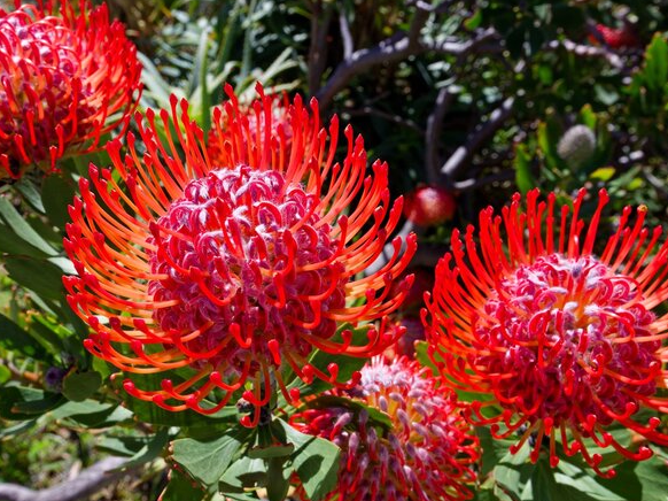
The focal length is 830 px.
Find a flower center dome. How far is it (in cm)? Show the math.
Location: (245, 269)
Edges: (219, 170), (270, 363)
Span in the image = sqrt((270 - 219)**2 + (363 - 170)**2) = 200 px
Physical span ~ 5.3 cm
Depth = focal length * physical span / span in the image = 830 * 5.3 / 200 = 22.0 cm
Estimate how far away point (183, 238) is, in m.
0.219
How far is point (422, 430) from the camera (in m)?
0.273
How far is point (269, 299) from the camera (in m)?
0.213
